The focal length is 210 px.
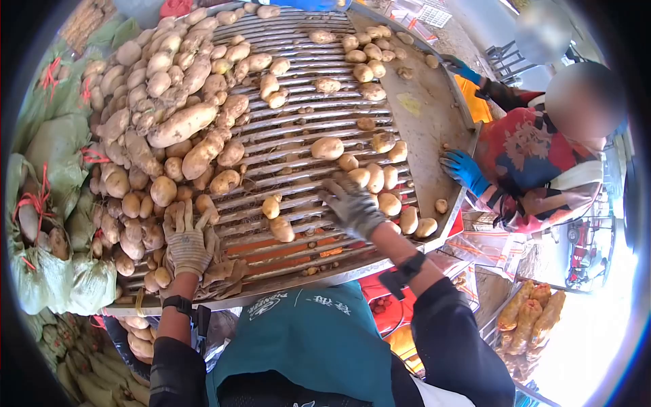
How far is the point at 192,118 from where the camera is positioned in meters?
0.329

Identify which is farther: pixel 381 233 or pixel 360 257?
pixel 360 257

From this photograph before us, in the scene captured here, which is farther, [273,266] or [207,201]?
[273,266]

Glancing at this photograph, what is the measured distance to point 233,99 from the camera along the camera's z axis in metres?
0.416

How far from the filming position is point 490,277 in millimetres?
1349

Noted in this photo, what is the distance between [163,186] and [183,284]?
20.3 centimetres

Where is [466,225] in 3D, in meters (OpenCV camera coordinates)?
(1.186, 0.136, 1.416)

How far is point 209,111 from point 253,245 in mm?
319

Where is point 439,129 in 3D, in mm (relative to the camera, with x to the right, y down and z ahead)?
(407, -277, 601)

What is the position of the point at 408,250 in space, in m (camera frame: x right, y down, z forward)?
(0.170, 0.082, 0.380)

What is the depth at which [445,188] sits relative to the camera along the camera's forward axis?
0.569 metres

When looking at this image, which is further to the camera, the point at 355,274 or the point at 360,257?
the point at 360,257

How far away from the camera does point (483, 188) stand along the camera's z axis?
0.495m

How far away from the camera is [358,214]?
435 mm

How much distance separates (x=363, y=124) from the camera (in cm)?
51.1

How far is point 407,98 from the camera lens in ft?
1.881

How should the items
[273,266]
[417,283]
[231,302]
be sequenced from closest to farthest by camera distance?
1. [417,283]
2. [231,302]
3. [273,266]

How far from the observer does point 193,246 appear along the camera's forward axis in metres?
0.367

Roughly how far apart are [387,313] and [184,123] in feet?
3.459

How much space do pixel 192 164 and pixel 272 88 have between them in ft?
0.881

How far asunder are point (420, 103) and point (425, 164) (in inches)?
8.89

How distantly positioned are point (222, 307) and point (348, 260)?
32.4cm

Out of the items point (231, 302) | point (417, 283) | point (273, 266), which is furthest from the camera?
point (273, 266)
